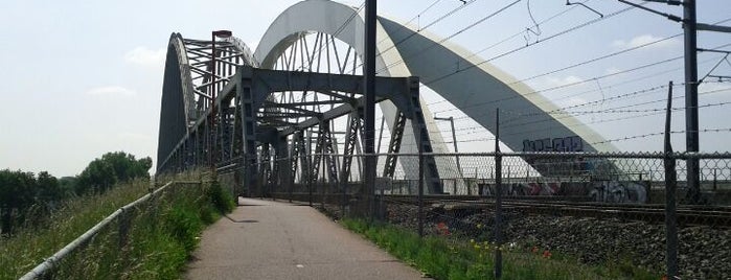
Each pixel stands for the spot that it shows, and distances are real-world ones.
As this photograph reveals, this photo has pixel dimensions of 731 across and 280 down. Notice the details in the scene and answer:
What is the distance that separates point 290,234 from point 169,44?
59373 millimetres

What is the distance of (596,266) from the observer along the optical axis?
9.30 m

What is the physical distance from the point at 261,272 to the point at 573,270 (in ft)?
12.1

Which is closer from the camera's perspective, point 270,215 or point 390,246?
point 390,246

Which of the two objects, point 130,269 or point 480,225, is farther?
point 480,225

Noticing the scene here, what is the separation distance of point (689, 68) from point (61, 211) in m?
18.2

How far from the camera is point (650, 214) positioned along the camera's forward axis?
1326 cm

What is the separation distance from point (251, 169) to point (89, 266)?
95.5ft

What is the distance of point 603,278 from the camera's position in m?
7.42

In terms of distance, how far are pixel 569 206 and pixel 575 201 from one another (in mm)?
903

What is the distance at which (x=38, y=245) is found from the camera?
6.55 meters

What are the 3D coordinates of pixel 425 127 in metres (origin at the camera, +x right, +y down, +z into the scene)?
(2.80, -0.56, 34.81)

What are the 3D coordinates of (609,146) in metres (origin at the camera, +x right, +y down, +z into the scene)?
(15.05, 0.42, 45.78)

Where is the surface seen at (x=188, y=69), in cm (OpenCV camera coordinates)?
(-1455, -581, 6103)

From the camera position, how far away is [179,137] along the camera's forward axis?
75625 millimetres

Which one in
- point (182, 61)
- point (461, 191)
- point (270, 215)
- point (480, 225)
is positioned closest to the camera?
point (480, 225)

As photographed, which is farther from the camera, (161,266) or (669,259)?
(161,266)

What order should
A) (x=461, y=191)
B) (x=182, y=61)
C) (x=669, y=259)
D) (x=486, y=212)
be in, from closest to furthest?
(x=669, y=259)
(x=486, y=212)
(x=461, y=191)
(x=182, y=61)

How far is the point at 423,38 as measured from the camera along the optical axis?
164ft

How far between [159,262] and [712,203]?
9.11 meters

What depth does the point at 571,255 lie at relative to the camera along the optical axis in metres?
11.0

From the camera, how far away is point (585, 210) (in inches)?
531

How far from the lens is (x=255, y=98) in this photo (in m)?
35.2
